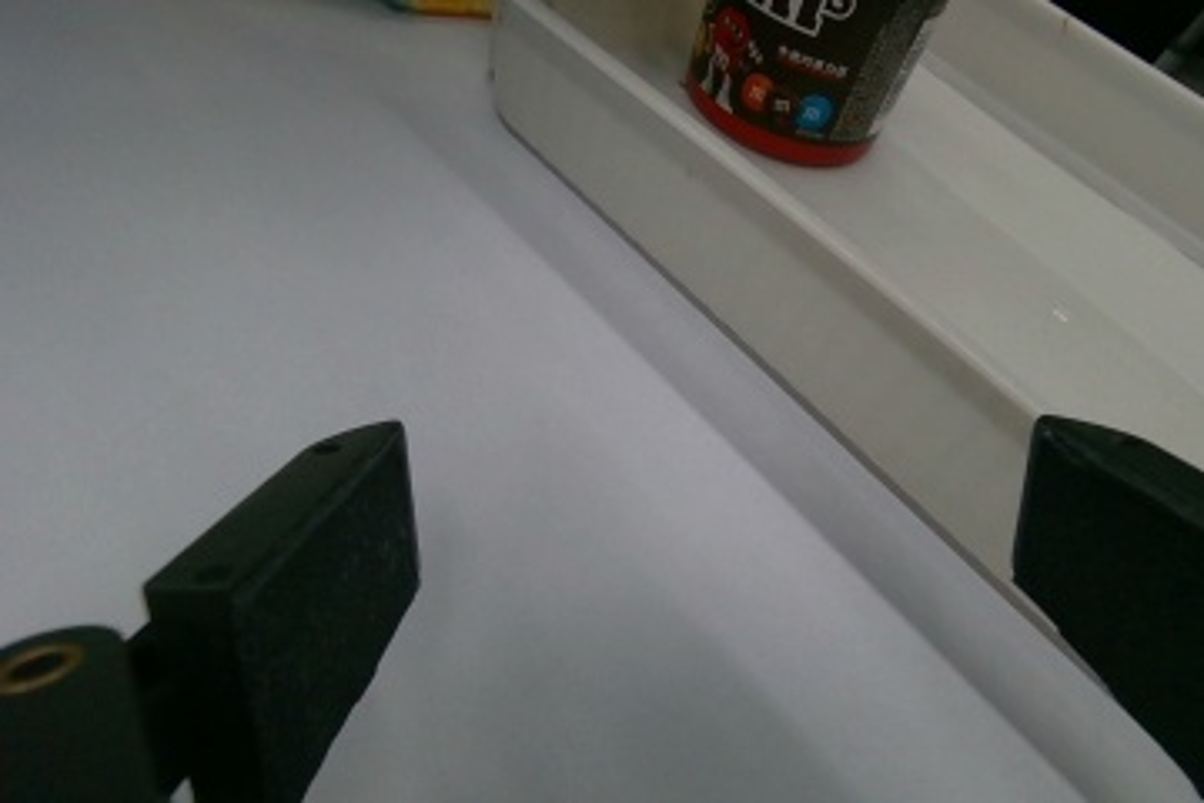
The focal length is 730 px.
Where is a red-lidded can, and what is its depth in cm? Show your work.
Position in the image: (800, 61)
Opposite edges: (687, 83), (904, 83)
Apparent size = 904 − 687 = 217 px
True size ≈ 6.4 cm
Depth = focal length × true size / apparent size = 730 × 6.4 / 217 = 21.5 cm
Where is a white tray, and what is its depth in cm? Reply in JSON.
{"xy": [1071, 259], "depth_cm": 23.5}
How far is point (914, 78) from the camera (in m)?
0.285
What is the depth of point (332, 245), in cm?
15.7
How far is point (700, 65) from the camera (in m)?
0.217
